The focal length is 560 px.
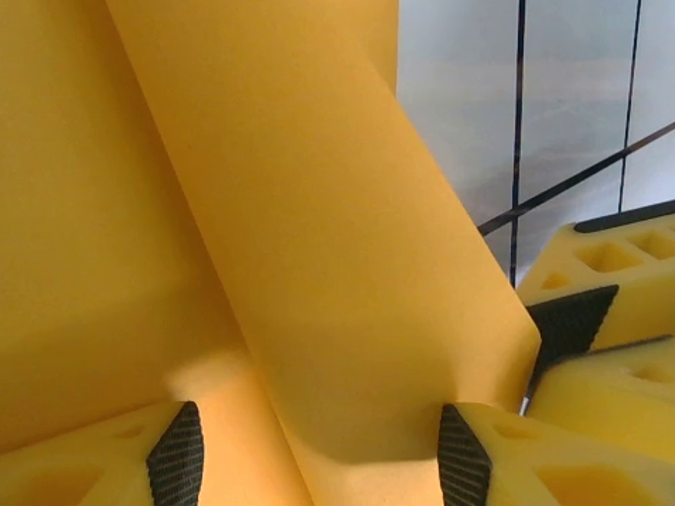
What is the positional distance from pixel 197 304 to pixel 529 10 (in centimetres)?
12.7

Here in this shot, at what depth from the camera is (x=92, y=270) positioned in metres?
0.079

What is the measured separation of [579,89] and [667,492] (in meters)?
0.160

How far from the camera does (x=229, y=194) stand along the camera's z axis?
8.0cm

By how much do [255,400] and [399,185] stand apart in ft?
0.170

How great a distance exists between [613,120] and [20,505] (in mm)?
232

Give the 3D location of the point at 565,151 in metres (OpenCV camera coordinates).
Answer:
(0.079, -0.035, 0.195)

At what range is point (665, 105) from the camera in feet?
0.897

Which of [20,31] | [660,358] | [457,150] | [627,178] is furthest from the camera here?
[627,178]

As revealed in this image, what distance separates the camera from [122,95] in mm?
77

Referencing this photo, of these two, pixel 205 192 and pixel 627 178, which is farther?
pixel 627 178

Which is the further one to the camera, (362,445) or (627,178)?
(627,178)

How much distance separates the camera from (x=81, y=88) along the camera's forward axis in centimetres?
7.2

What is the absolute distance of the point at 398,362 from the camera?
0.311 feet

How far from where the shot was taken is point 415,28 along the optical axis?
0.121m

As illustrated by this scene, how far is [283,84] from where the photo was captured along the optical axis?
75 millimetres

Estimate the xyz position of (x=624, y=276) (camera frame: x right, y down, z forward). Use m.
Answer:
(0.055, 0.004, 0.109)

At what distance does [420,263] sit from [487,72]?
8.0 cm

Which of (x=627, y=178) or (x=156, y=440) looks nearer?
(x=156, y=440)

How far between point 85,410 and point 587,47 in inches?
7.47

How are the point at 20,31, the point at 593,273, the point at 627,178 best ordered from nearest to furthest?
the point at 20,31
the point at 593,273
the point at 627,178

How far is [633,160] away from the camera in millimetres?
253

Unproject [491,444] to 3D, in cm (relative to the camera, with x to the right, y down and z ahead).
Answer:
(2.0, 2.5, 7.6)
